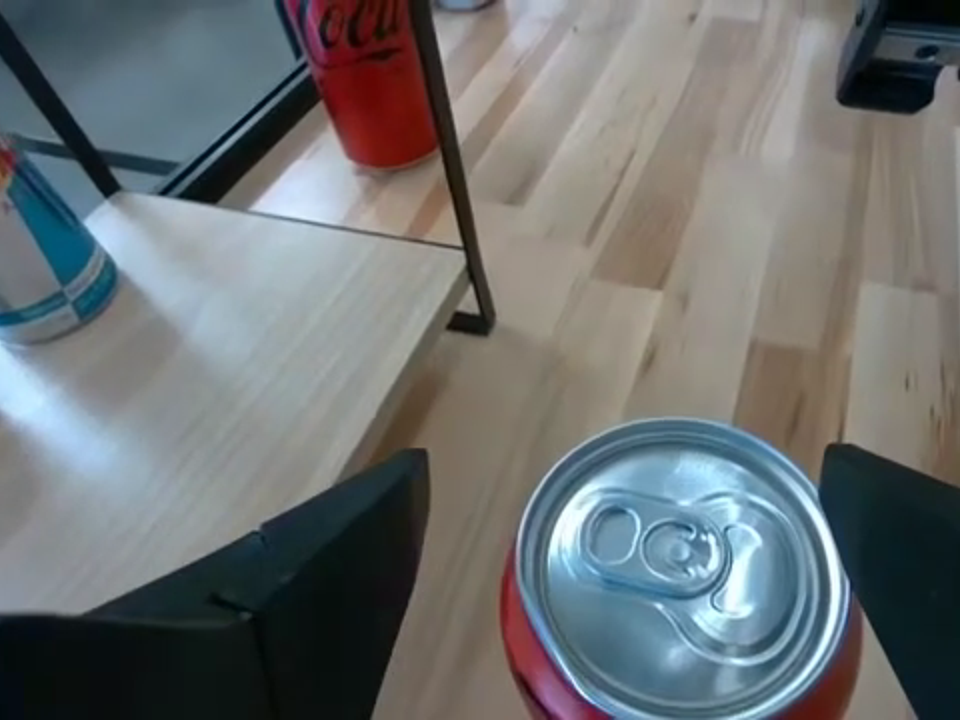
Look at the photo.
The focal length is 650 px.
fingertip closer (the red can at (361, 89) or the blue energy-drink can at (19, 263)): the blue energy-drink can
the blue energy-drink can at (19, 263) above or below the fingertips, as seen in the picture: above
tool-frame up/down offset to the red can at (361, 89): 7.7 cm up
